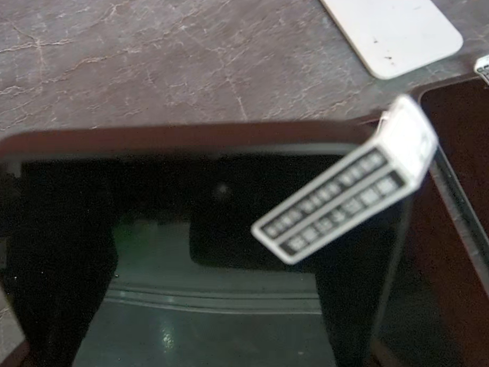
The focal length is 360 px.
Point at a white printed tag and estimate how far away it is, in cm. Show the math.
Pixel: (336, 206)
Opposite edges: (277, 257), (430, 123)
Size in pixels = sqrt((430 - 277)**2 + (257 - 123)**2) = 203 px
Actual size ~ 2.9 cm
Distance = focal length * actual size / size in pixels = 360 * 2.9 / 203 = 5.1 cm
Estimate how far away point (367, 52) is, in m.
0.25
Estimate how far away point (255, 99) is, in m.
0.25
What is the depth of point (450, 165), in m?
0.21
